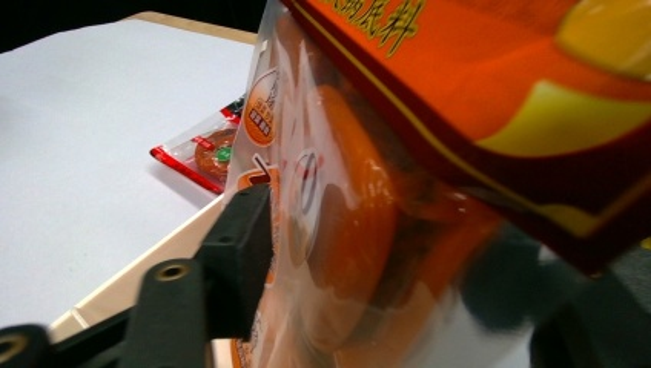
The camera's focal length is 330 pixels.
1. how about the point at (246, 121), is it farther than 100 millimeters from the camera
Yes.
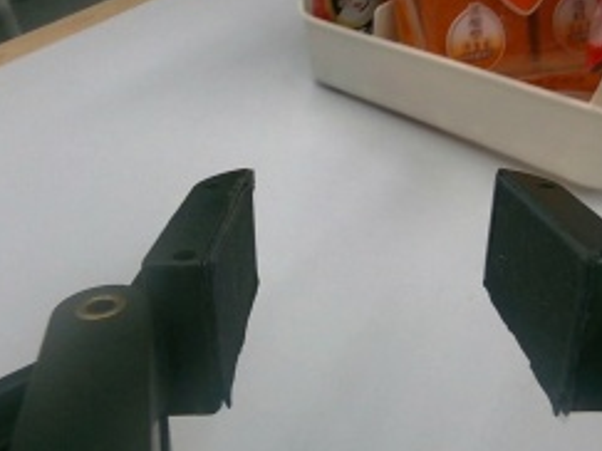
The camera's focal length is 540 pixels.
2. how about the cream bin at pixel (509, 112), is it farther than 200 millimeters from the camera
Yes.
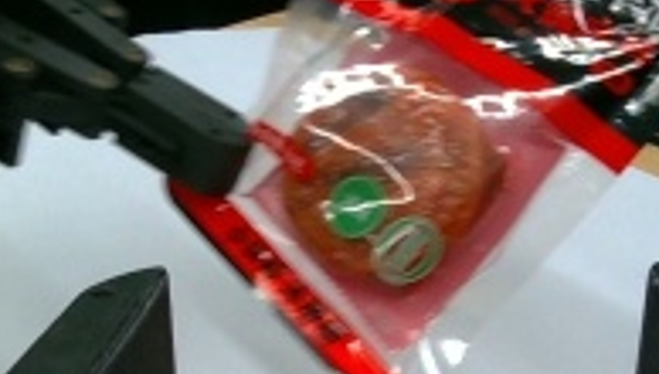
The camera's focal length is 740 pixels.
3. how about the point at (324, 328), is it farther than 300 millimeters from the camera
No.
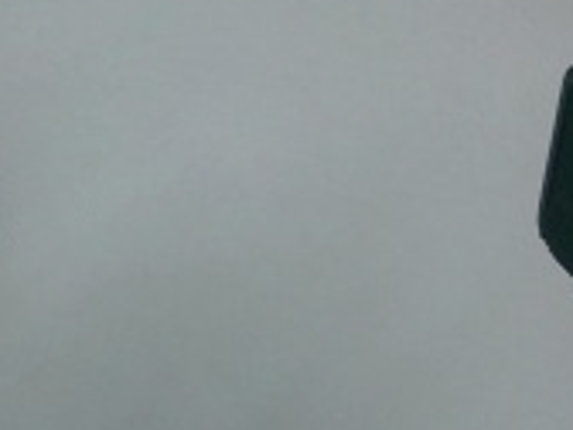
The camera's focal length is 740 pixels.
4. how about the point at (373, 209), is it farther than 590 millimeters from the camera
No.
